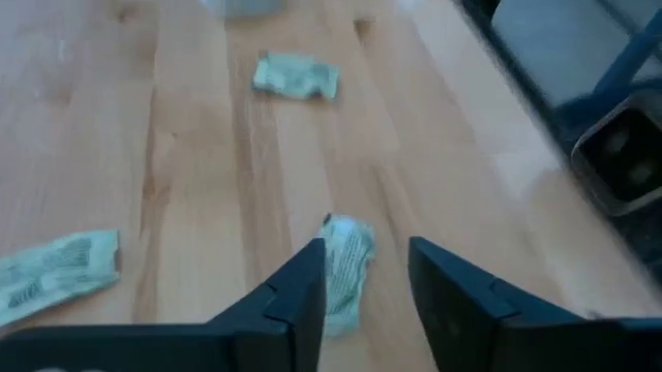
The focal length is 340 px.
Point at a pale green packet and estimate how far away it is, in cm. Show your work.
Position in the image: (291, 75)
Edges: (255, 70), (337, 83)
Apparent size = sqrt((337 - 255)^2 + (83 - 70)^2) = 83 px
True size: about 5.2 cm
Depth = focal length * true size / apparent size = 340 * 5.2 / 83 = 21.3 cm
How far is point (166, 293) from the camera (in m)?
0.14
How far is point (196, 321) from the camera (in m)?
0.14
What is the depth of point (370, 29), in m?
0.25
